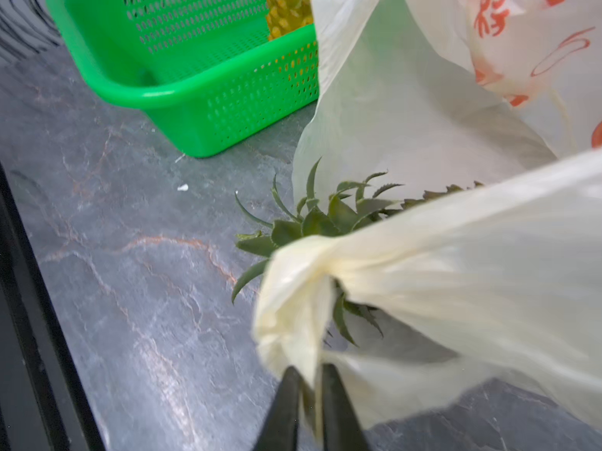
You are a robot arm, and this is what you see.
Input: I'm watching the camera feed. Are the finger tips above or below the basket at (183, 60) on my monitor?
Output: Below
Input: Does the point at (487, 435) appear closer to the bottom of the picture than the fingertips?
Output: Yep
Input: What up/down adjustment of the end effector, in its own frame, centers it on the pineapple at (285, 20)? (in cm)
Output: Up by 14.9 centimetres
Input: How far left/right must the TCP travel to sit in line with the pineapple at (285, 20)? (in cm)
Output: Left by 2.8 centimetres
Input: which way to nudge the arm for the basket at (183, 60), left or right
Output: Left
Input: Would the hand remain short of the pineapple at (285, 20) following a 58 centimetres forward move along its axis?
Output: Nope
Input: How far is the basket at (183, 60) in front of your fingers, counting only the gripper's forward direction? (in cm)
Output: 36.4 centimetres
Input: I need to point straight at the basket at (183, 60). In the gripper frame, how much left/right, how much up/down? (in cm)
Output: Left by 18.4 centimetres, up by 12.6 centimetres
